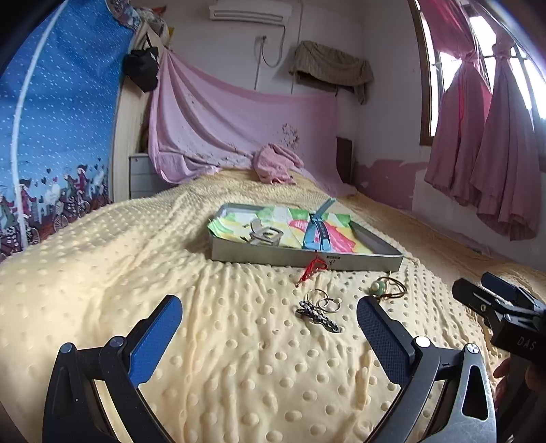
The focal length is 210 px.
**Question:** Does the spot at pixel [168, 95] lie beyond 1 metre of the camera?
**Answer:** Yep

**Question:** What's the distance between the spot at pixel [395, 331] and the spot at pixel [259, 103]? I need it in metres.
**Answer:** approx 1.957 metres

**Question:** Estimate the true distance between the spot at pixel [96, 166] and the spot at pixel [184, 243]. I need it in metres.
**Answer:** Roughly 0.912 metres.

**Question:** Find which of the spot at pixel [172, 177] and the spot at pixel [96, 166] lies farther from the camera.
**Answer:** I'd go with the spot at pixel [172, 177].

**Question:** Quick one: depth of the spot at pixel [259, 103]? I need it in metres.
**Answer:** Approximately 1.589 metres.

